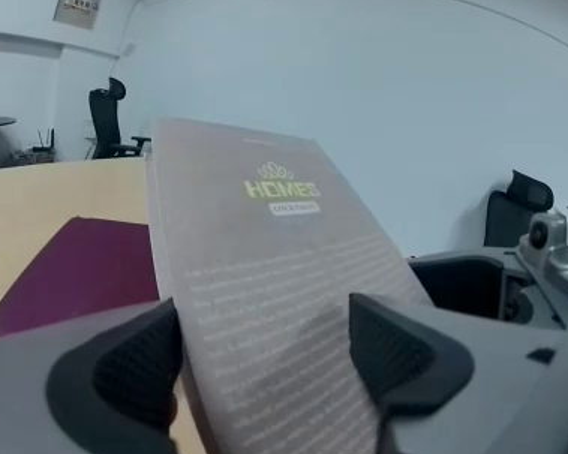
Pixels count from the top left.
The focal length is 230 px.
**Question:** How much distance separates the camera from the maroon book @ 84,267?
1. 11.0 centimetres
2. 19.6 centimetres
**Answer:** 2

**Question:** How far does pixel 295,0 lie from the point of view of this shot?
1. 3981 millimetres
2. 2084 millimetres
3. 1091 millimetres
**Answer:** 3

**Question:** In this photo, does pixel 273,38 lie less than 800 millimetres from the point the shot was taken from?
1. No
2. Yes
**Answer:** 1

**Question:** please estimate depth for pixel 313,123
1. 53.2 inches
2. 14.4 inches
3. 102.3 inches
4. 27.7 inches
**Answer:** 1

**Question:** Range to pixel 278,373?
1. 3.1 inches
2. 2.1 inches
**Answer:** 1

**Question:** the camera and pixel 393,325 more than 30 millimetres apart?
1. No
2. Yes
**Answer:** 2

